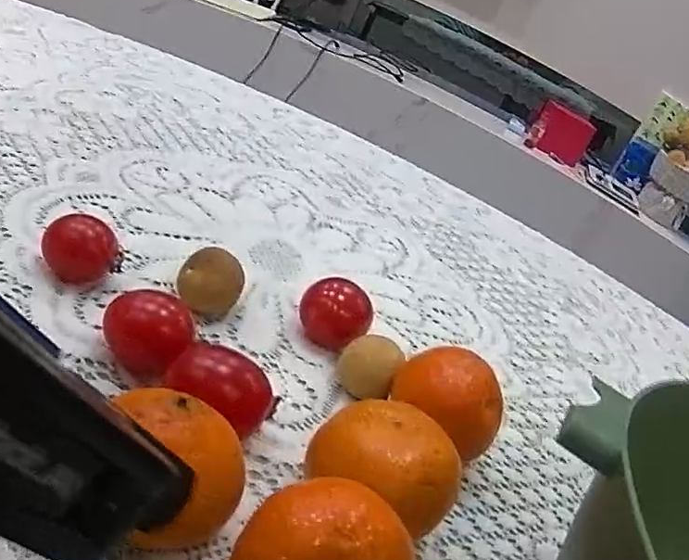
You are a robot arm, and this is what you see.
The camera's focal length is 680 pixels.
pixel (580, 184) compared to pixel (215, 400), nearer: pixel (215, 400)
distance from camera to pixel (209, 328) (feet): 0.9
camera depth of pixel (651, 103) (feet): 5.5
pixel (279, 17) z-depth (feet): 5.6
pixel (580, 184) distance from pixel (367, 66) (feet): 1.9
